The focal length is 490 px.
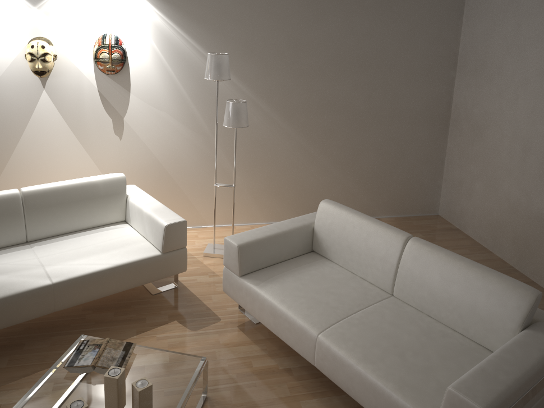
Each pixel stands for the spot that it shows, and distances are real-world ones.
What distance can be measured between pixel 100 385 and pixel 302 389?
1051 millimetres

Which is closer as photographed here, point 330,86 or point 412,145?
point 330,86

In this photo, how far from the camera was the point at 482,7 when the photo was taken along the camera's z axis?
4275mm

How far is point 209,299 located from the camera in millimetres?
3587

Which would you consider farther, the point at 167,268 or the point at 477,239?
the point at 477,239

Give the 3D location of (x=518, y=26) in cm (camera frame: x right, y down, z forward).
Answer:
(204, -145, 388)

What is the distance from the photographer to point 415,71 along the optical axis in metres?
4.64

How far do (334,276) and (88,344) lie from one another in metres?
1.44

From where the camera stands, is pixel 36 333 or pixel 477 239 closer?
pixel 36 333

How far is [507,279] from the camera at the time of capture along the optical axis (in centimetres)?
251

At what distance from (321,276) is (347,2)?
2.54m

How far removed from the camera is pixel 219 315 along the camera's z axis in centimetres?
343

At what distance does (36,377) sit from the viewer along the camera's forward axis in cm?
281

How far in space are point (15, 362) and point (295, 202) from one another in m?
2.70

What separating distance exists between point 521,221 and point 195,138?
9.35 feet

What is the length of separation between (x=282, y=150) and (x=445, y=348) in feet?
8.25

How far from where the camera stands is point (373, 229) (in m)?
3.08

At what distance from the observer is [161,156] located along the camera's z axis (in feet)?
14.3

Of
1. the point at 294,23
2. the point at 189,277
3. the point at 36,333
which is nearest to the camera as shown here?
the point at 36,333

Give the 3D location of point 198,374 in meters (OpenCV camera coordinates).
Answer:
(-0.36, 0.82, 2.54)

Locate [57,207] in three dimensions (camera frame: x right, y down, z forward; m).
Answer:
(-1.49, 0.02, 3.46)

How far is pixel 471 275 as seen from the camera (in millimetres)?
2611

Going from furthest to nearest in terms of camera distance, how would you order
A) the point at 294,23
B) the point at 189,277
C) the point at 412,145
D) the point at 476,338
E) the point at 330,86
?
the point at 412,145, the point at 330,86, the point at 294,23, the point at 189,277, the point at 476,338
